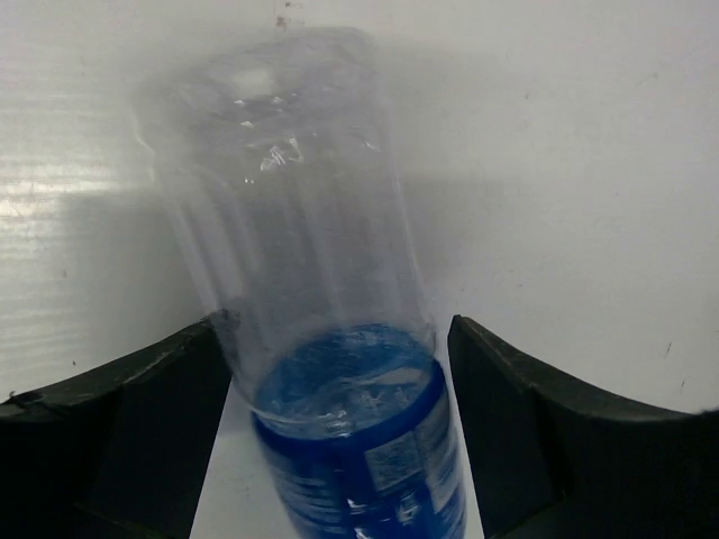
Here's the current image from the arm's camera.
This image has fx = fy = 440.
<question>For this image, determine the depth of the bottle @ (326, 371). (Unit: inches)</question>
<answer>5.5</answer>
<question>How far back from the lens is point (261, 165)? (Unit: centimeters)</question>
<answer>14.7</answer>
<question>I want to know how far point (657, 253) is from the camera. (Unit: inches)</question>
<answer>9.3</answer>
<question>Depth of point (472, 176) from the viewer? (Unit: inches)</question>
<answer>7.1</answer>
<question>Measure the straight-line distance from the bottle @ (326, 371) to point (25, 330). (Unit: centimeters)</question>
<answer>9.2</answer>
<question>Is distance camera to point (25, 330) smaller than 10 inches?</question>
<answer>Yes.</answer>
